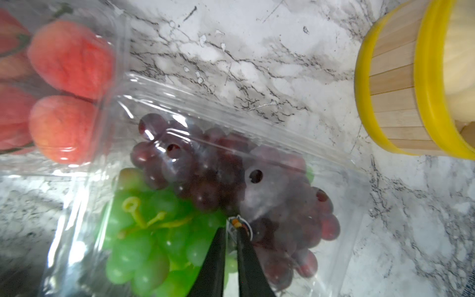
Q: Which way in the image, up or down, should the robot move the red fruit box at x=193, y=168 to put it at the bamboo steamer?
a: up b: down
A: a
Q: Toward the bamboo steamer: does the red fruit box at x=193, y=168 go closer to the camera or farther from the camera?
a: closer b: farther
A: b
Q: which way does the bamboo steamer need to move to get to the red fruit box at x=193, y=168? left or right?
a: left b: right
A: a
